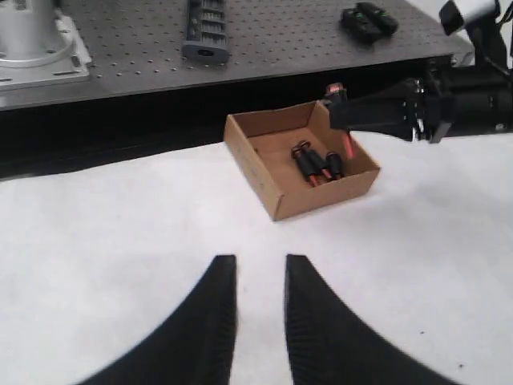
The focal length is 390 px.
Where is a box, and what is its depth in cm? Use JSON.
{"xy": [280, 196], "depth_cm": 44.2}
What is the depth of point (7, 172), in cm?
47.0
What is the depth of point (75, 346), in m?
0.344
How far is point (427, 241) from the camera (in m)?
0.497
